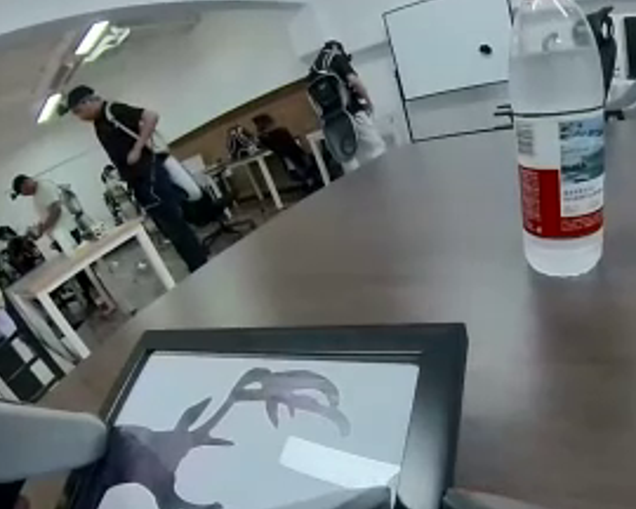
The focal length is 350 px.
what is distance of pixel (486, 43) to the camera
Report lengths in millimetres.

The depth is 2902 millimetres.

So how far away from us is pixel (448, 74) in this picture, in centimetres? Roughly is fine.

323 centimetres or so.

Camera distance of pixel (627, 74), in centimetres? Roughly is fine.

Around 198 centimetres.

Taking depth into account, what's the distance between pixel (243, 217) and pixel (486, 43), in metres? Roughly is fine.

About 3.35 metres, straight-line.

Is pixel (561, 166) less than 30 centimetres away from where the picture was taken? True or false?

True.

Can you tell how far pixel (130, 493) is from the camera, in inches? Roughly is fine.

I'd say 6 inches.

